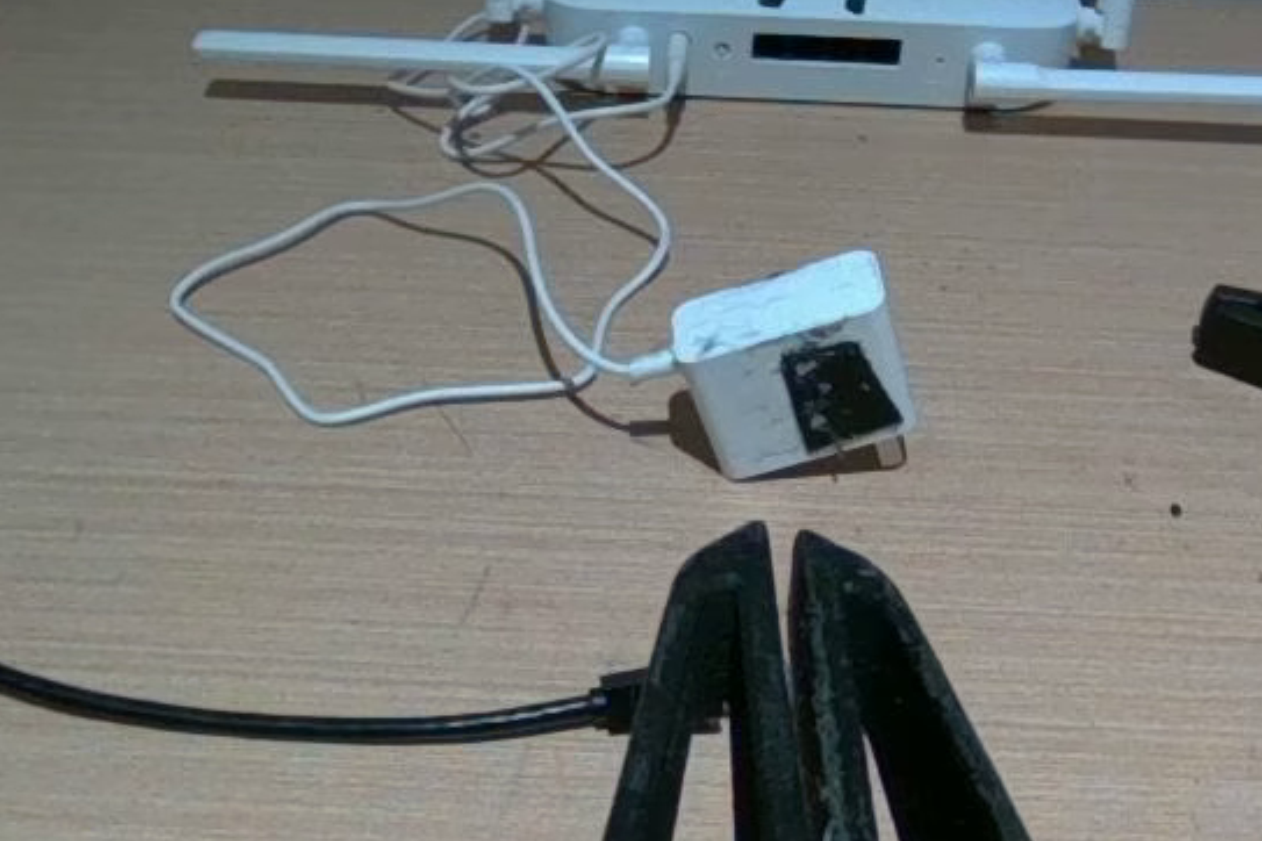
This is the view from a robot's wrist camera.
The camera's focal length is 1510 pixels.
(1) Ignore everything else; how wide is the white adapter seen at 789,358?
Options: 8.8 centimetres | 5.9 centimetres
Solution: 5.9 centimetres
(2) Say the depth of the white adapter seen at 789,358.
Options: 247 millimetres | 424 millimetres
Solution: 424 millimetres
